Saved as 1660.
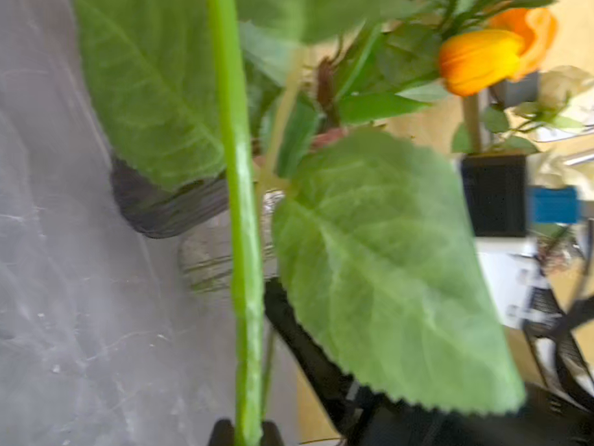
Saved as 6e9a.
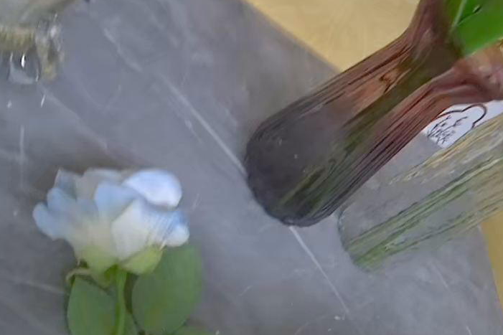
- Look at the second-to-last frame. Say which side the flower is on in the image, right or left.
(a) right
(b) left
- (a)
